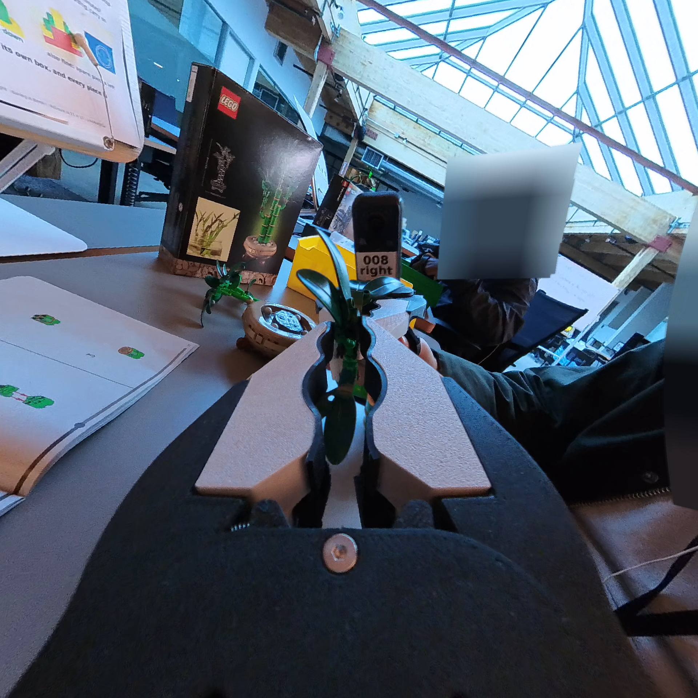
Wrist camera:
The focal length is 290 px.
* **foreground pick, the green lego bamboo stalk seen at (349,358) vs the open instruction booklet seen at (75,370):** the green lego bamboo stalk
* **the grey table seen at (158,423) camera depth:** 229 mm
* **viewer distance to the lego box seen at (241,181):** 433 mm
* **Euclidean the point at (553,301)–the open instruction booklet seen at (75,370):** 1587 mm
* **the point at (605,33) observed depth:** 4501 mm
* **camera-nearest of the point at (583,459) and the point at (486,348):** the point at (583,459)
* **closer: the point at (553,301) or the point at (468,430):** the point at (468,430)
